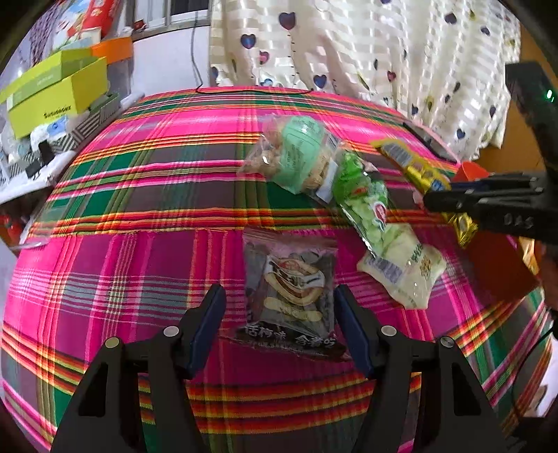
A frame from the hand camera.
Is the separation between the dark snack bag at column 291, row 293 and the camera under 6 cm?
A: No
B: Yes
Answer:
A: No
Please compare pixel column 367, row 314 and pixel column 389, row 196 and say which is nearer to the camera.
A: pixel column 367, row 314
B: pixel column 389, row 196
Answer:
A: pixel column 367, row 314
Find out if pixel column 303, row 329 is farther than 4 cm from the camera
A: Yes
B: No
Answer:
A: Yes
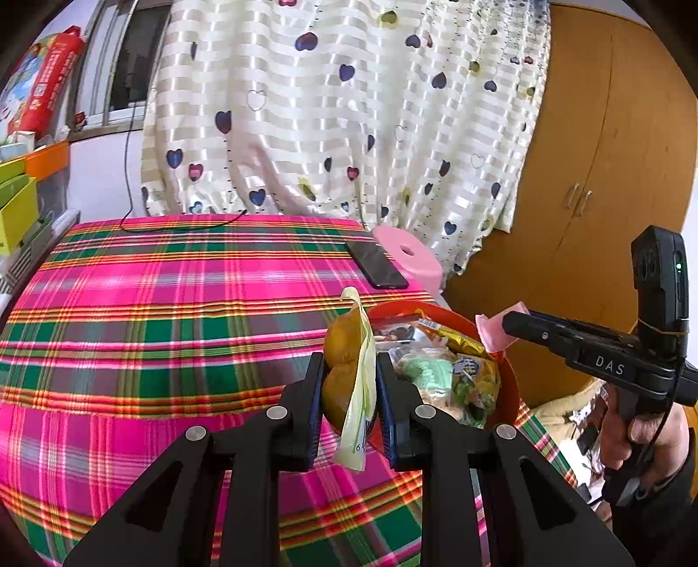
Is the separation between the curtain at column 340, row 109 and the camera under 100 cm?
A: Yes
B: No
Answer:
A: Yes
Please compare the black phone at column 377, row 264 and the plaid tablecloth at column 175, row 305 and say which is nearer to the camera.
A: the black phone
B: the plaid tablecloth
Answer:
B: the plaid tablecloth
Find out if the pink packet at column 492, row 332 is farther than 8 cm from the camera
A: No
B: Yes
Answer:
B: Yes
